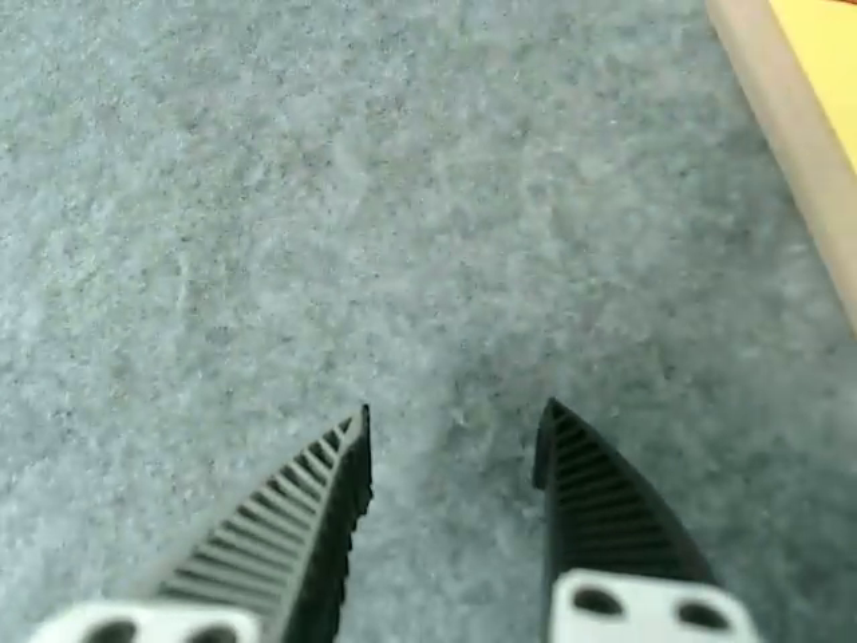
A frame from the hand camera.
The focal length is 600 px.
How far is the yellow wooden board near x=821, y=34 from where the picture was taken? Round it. Around 14 cm.
